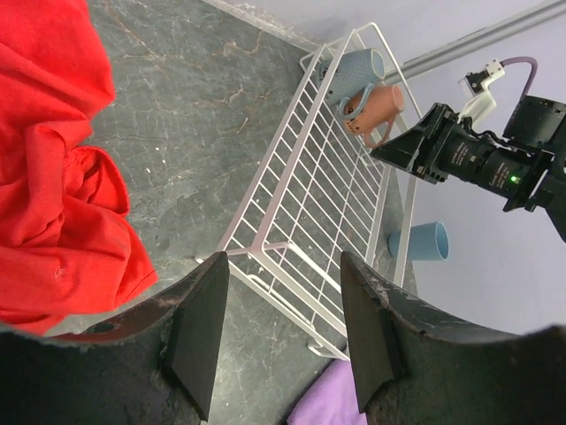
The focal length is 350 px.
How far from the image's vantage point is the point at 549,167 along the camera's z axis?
381 mm

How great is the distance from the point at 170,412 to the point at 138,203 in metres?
0.29

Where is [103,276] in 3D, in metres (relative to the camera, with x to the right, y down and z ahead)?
(-0.138, 0.048, 0.254)

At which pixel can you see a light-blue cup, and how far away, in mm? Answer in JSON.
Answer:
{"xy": [424, 242], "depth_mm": 678}

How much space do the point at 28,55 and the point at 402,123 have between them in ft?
1.89

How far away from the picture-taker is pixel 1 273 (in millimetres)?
217

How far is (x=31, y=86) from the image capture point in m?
0.25

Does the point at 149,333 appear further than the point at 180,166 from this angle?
No

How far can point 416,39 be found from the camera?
0.70 meters

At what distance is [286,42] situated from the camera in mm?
565

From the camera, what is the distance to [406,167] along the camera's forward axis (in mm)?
485

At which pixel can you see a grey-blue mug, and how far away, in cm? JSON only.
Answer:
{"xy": [358, 70], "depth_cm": 49.1}

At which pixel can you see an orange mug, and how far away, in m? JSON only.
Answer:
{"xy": [376, 106], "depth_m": 0.532}

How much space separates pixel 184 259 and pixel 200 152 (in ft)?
0.41

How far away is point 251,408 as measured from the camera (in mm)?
396

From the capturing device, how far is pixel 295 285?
32.5cm

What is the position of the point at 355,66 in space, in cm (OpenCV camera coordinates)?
(9.6, -20.7, 49.0)

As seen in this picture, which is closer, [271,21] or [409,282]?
[271,21]

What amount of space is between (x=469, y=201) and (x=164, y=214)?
688mm

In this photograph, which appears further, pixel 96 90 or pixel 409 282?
pixel 409 282
